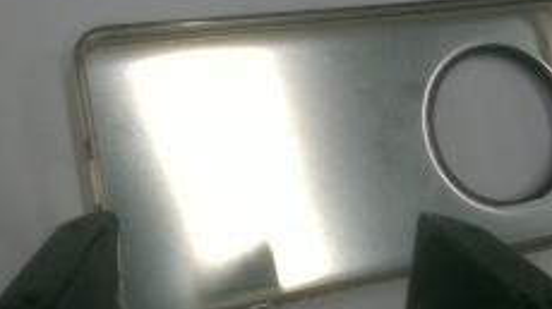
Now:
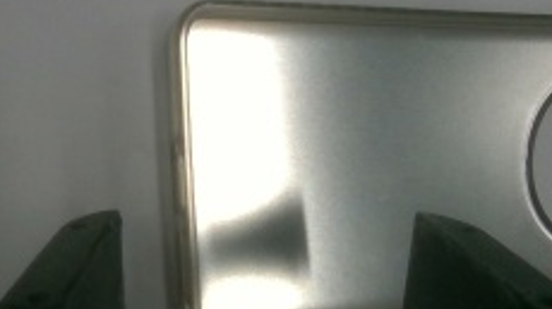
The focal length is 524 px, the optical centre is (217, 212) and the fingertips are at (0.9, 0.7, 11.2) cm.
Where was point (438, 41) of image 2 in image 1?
[323, 38]
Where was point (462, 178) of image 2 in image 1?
[367, 155]
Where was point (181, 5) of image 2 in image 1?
[78, 36]
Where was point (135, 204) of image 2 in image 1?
[62, 206]
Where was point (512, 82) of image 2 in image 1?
[400, 67]
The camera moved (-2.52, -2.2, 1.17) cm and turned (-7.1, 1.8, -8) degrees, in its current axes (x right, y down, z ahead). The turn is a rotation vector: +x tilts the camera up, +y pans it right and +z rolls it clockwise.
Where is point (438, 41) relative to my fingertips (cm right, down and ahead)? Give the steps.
Match in image 1: (323, 38)
Lens distortion: small
With the camera's turn undone = (323, 38) rotated by (7.1, -1.8, 8) degrees = (339, -19)
Disparity in x = 339 - 438 = -99 px
Pixels from centre = 339 - 217 = 122 px
Depth = (focal length × move right - pixels from centre × move ahead) / disparity = (524 × (-2.52) - 122 × 1.17) / (-99) = (-1320.48 - 142.74) / (-99) = -1463.22 / (-99) = 14.8 cm
Right of the camera = (x - centre x) × depth / focal length = (438 - 217) × 14.8 / 524 = 6.2 cm
Down from the camera = (y - centre y) × depth / focal length = (41 - 212) × 14.8 / 524 = -4.8 cm
From the fingertips = (right, down, depth) - fingertips = (6.2, -4.8, 14.8) - (0.9, 0.7, 11.2) = (5.3, -5.5, 3.6) cm
Is that point where the fingertips would close? no
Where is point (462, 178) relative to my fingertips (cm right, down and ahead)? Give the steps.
Match in image 1: (367, 155)
Lens distortion: small
With the camera's turn undone = (367, 155) rotated by (7.1, -1.8, 8) degrees = (363, 110)
Disparity in x = 363 - 462 = -99 px
Pixels from centre = 363 - 217 = 146 px
Depth = (focal length × move right - pixels from centre × move ahead) / disparity = (524 × (-2.52) - 146 × 1.17) / (-99) = (-1320.48 - 170.82) / (-99) = -1491.3 / (-99) = 15.1 cm
Right of the camera = (x - centre x) × depth / focal length = (462 - 217) × 15.1 / 524 = 7.1 cm
Down from the camera = (y - centre y) × depth / focal length = (178 - 212) × 15.1 / 524 = -1.0 cm
From the fingertips = (right, down, depth) - fingertips = (7.1, -1.0, 15.1) - (0.9, 0.7, 11.2) = (6.2, -1.7, 3.9) cm
Is that point where the fingertips would close? no
